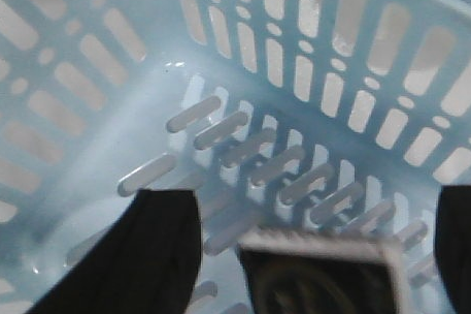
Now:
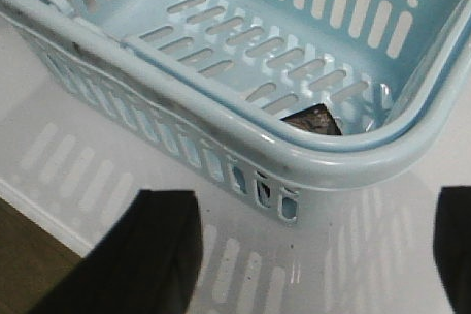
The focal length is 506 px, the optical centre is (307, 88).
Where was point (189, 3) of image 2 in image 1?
[197, 111]
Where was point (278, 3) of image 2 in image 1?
[325, 117]
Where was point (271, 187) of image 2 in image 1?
out of view
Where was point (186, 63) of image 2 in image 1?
hidden
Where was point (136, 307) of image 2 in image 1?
on the gripper
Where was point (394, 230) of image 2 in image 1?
out of view
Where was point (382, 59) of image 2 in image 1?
out of view
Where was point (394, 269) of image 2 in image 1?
out of view
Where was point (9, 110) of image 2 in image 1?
out of view
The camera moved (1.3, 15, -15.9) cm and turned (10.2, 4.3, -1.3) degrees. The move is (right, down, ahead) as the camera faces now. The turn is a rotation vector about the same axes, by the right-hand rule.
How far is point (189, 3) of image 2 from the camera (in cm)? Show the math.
Match in image 1: (197, 111)
Lens distortion: small
Corrected for the turn = (197, 111) rotated by (-10.2, -4.3, 1.3) degrees = (152, 201)
Parallax in y = 201 − 3 = 198 px
Pixels from centre = 201 − 88 = 113 px
Depth = (focal length × move down − pixels from centre × move ahead) ÷ parallax = (506 × 15 − 113 × (-15.9)) ÷ 198 = (7590 − (-1796.7)) ÷ 198 = 9386.7 ÷ 198 = 47.4 cm
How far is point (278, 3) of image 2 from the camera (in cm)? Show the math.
Match in image 1: (325, 117)
Lens distortion: small
Corrected for the turn = (325, 117) rotated by (-10.2, -4.3, 1.3) degrees = (285, 209)
Parallax in y = 209 − 3 = 206 px
Pixels from centre = 209 − 88 = 121 px
Depth = (focal length × move down − pixels from centre × move ahead) ÷ parallax = (506 × 15 − 121 × (-15.9)) ÷ 206 = (7590 − (-1923.9)) ÷ 206 = 9513.9 ÷ 206 = 46.2 cm
